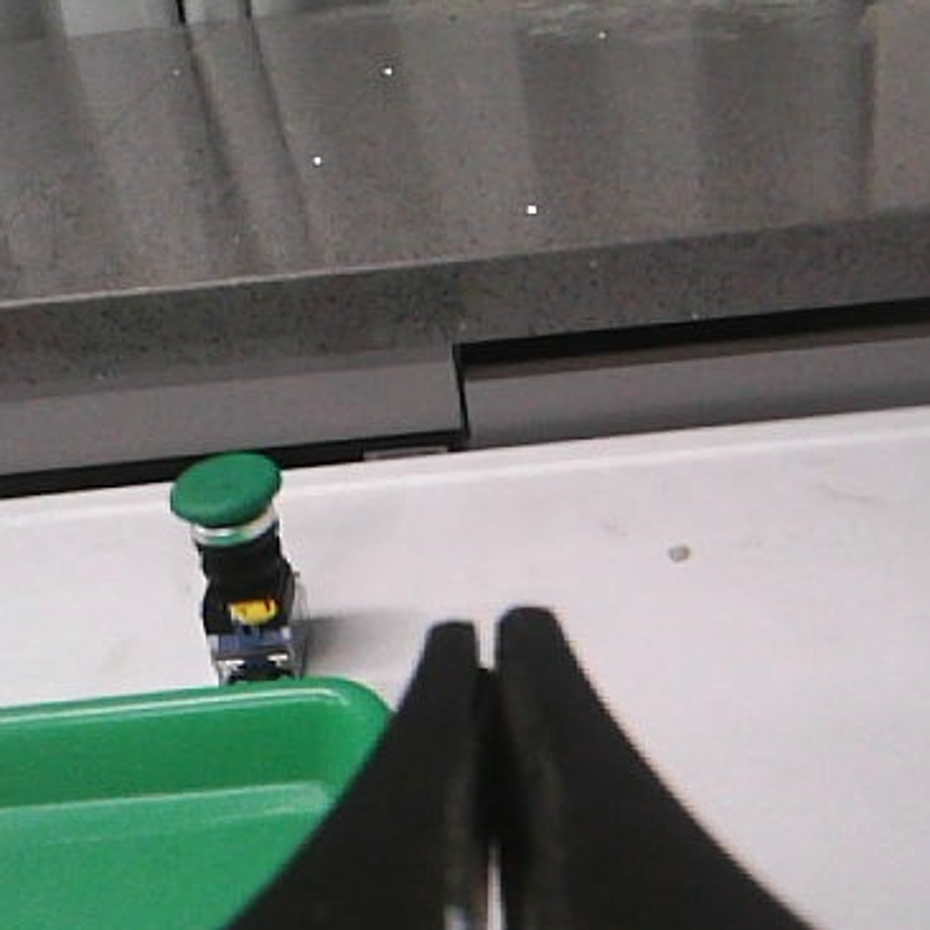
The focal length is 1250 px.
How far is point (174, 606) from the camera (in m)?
0.496
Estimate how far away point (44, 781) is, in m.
0.405
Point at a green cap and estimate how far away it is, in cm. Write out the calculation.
Position in the image: (219, 491)
Endpoints: (174, 490), (278, 490)
Size in pixels = 278 - 174 = 104 px
Physical size ≈ 3.5 cm
Depth = focal length × physical size / size in pixels = 1250 × 3.5 / 104 = 42.1 cm
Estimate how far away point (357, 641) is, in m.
0.464
